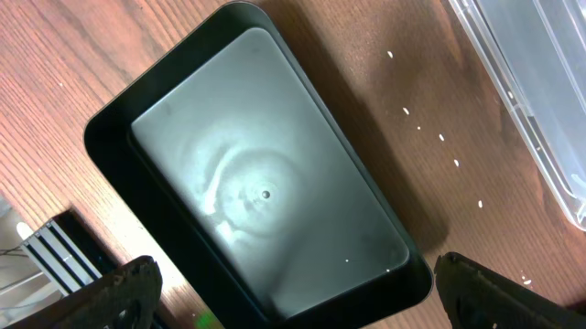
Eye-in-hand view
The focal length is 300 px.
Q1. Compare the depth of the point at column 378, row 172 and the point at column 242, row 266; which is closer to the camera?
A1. The point at column 378, row 172.

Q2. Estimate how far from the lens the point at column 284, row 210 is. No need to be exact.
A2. 28 cm.

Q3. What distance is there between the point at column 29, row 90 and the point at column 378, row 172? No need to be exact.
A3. 34 cm.

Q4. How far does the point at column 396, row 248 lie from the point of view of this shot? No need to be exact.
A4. 27 cm.

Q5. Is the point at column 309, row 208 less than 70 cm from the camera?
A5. Yep.

